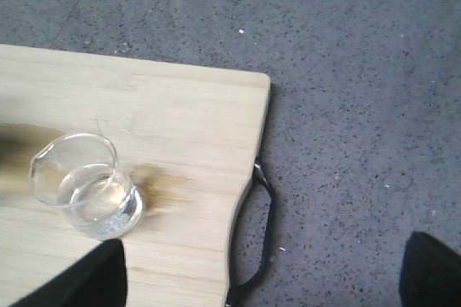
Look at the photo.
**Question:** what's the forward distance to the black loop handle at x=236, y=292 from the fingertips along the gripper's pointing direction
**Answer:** 11.5 centimeters or so.

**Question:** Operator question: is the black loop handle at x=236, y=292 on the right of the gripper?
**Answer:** No.

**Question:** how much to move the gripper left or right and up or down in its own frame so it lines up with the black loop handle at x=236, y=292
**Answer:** Shift 1.9 centimeters to the left and 10.2 centimeters down.

